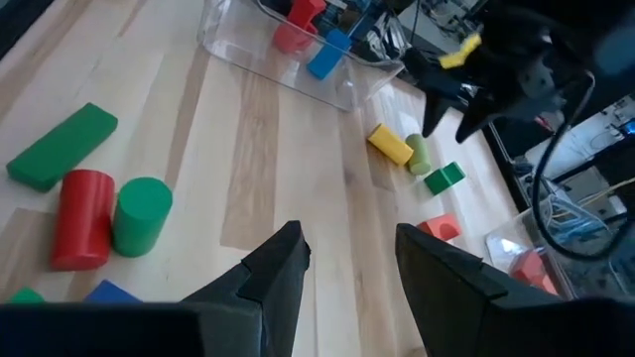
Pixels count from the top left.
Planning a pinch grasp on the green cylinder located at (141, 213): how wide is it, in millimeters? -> 28 millimeters.
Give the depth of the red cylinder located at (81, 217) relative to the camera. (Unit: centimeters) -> 19.5 centimeters.
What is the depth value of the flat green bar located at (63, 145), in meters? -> 0.223 meters.
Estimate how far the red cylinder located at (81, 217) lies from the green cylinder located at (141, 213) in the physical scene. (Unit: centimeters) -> 4.5 centimeters.
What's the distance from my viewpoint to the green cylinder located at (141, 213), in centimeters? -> 18.4 centimeters.
